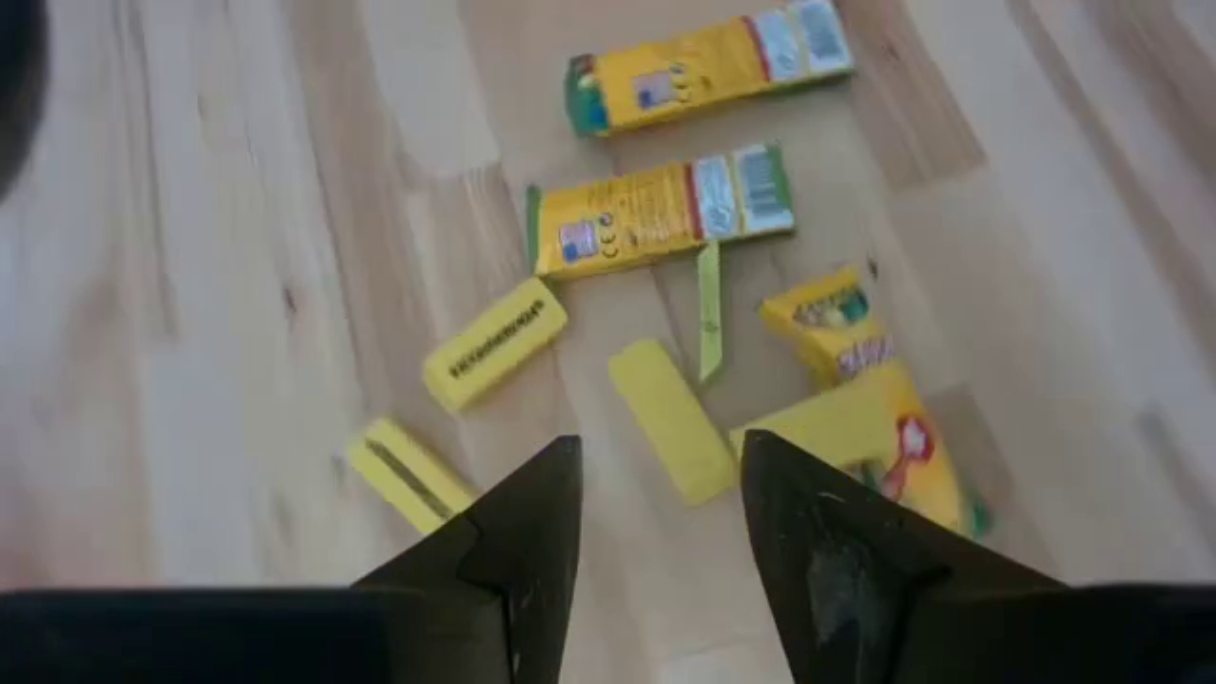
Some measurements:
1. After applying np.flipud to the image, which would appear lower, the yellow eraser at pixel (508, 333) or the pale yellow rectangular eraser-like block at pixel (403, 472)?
the yellow eraser
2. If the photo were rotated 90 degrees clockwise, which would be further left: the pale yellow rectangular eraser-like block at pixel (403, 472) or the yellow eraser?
the pale yellow rectangular eraser-like block
